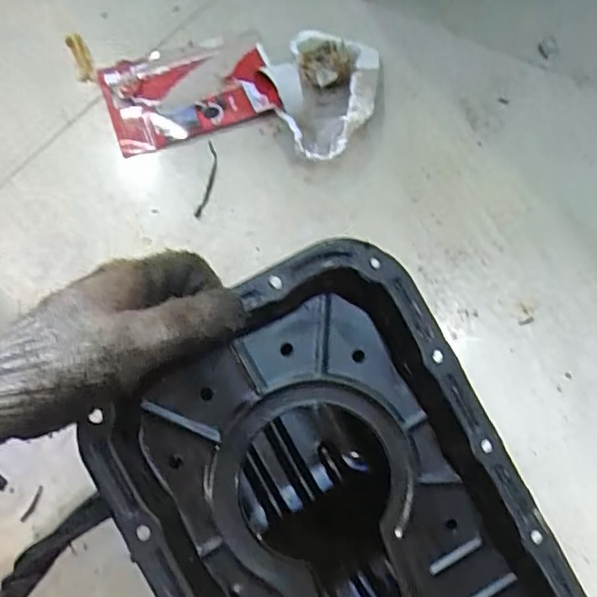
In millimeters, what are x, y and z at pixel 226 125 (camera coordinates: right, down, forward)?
(-81, -195, 645)

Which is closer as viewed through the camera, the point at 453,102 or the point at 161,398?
the point at 161,398

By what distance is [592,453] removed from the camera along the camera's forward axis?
18.37 inches

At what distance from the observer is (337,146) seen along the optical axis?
60.5cm

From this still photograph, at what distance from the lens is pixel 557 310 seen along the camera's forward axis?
530mm

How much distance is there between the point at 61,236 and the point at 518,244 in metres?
0.46

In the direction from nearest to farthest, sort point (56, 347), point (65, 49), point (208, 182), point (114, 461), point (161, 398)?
point (56, 347)
point (114, 461)
point (161, 398)
point (208, 182)
point (65, 49)

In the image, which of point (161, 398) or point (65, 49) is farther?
point (65, 49)

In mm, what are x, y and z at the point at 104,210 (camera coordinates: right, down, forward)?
(-203, -92, 599)

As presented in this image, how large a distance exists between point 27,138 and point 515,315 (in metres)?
0.56

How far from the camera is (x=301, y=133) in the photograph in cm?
61.9

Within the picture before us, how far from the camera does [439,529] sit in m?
0.36

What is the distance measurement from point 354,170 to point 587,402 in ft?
1.05

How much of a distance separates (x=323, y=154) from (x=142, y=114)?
23.9 centimetres

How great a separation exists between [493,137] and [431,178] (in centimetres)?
9.3

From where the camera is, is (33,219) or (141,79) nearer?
(33,219)

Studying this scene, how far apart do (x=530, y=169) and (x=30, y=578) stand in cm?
57.9

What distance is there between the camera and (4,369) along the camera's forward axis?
0.861ft

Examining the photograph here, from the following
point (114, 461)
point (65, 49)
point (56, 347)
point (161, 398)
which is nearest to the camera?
point (56, 347)

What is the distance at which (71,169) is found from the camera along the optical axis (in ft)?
2.03

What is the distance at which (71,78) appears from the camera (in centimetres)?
66.7

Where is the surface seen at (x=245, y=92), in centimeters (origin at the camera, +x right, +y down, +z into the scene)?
(-6.2, -24.2, 67.2)

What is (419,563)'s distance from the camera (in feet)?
1.18
